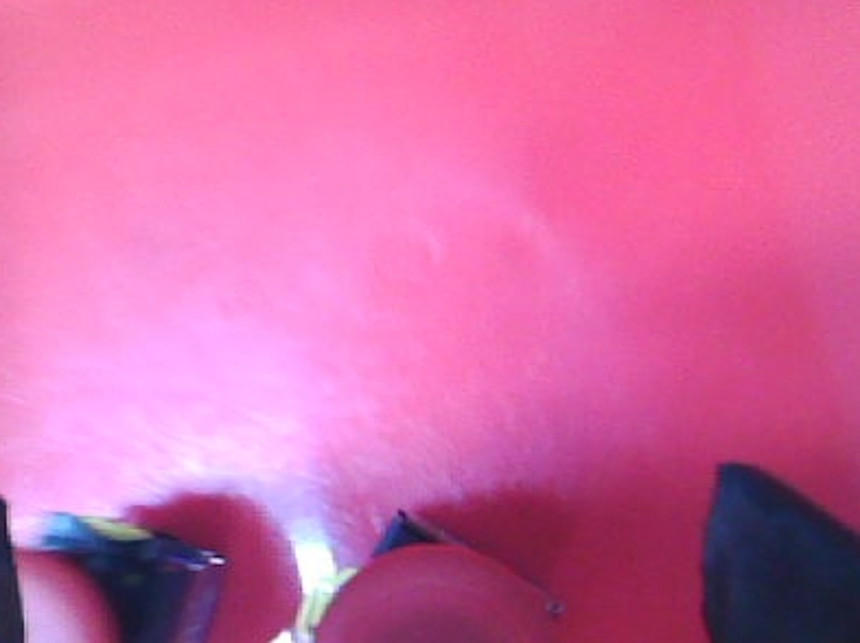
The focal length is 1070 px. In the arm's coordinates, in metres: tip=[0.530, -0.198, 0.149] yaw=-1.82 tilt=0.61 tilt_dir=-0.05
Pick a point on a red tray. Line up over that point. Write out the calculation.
Red tray: pixel (324, 152)
Going straight down, the gripper lands at: (419, 555)
Error right in the picture ≈ -0.026 m
Error up in the picture ≈ 0.090 m
Picture right, in the arm's axes = (cos(yaw), sin(yaw)) = (cos(-1.82), sin(-1.82)) = (-0.247, -0.969)
Picture up, in the arm's axes = (-sin(yaw), cos(yaw)) = (0.969, -0.247)
Move = error right × picture right + error up × picture up = -0.026 × (-0.247, -0.969) + 0.090 × (0.969, -0.247) = (0.094, 0.003) m
Goal = tip + move = (0.530, -0.198) + (0.094, 0.003) = (0.624, -0.195) m
Distance to move = √(0.094² + 0.003²) = 0.094 m
Lined up to begin with (within 0.02 m)? 0.094 ≥ 0.02, so no
